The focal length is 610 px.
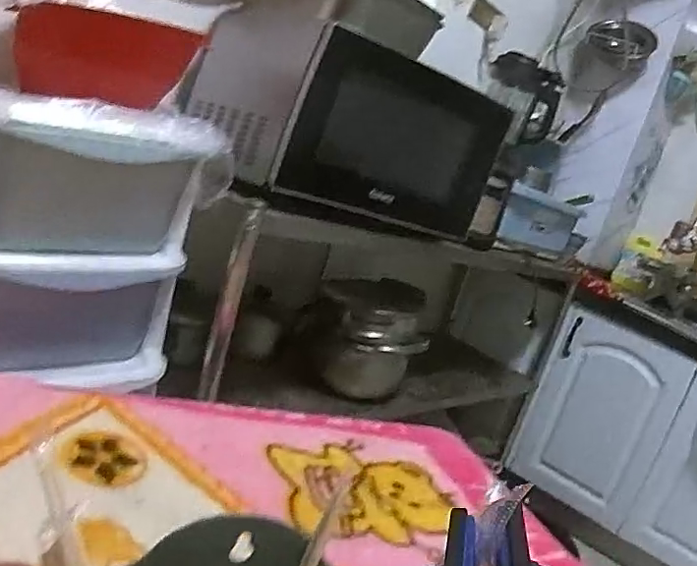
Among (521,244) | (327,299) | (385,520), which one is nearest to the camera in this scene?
(385,520)

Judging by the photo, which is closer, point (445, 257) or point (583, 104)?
point (445, 257)

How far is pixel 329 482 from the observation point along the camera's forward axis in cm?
62.1

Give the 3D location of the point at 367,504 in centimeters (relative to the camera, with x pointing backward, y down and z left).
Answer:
(-59.7, 22.6, -1.5)

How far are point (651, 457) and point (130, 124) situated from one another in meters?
1.555

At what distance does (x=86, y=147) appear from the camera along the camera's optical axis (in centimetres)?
62.9

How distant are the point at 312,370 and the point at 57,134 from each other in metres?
0.784

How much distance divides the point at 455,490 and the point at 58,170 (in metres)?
0.602

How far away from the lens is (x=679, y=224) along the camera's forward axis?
170.8 centimetres

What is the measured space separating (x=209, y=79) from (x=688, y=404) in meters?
1.430

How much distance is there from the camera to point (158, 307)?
86.3 cm

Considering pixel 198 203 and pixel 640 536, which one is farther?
pixel 640 536

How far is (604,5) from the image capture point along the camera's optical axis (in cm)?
186.5

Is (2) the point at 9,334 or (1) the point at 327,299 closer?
(2) the point at 9,334

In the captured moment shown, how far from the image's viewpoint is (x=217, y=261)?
1.286 m

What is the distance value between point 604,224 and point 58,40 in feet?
5.911

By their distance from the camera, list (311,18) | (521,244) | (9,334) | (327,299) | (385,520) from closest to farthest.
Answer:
(385,520)
(9,334)
(311,18)
(327,299)
(521,244)

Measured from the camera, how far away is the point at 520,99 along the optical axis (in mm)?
1266

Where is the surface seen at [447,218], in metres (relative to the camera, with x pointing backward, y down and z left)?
(-1.041, -0.113, -0.169)

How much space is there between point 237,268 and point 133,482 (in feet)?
1.248

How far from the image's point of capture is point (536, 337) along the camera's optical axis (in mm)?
1772

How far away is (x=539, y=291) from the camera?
1767 millimetres

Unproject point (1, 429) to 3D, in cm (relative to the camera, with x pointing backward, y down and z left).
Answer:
(-52.0, 12.5, 35.2)
